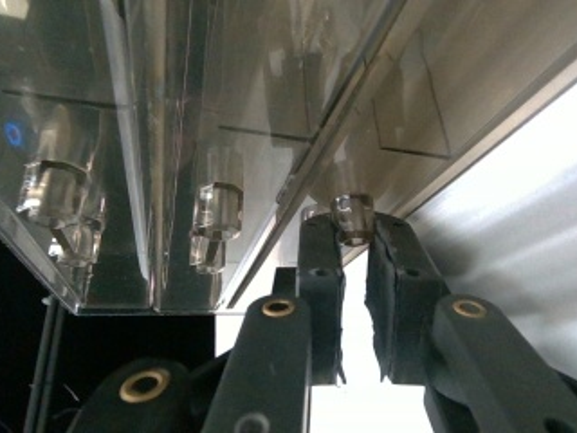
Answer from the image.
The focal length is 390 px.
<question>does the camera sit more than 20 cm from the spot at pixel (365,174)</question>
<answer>no</answer>
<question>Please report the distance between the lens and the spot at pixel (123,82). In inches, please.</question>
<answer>Maybe 2.2 in.</answer>
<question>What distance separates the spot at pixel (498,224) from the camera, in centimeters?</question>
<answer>Around 7.8 cm.</answer>
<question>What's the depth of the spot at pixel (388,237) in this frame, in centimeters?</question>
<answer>Close to 8.3 cm.</answer>
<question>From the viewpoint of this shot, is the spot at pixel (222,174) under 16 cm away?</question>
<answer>yes</answer>
